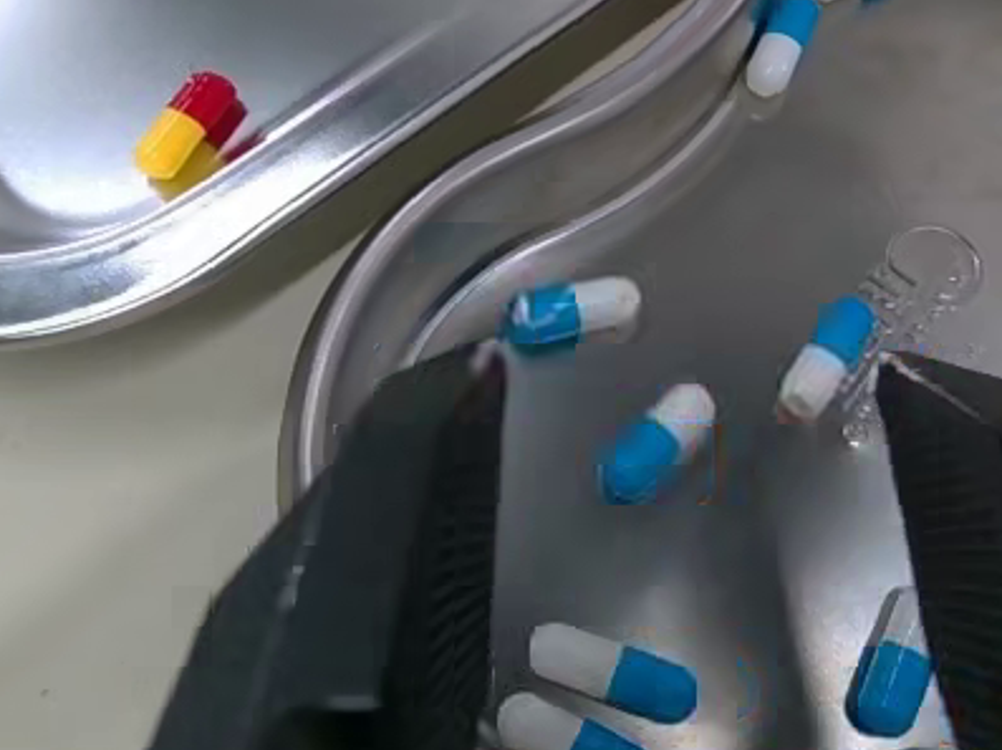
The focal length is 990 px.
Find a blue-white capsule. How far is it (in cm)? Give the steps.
Position in the image: (836, 342)
Edges: (791, 417), (863, 304)
Apparent span = √((863 − 791)² + (417 − 304)²) = 134 px
Actual span ≈ 2.1 cm
Distance = focal length × actual span ÷ apparent span = 990 × 2.1 ÷ 134 = 15.5 cm
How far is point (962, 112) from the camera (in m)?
0.173
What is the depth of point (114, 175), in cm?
16.2
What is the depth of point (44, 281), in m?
0.128
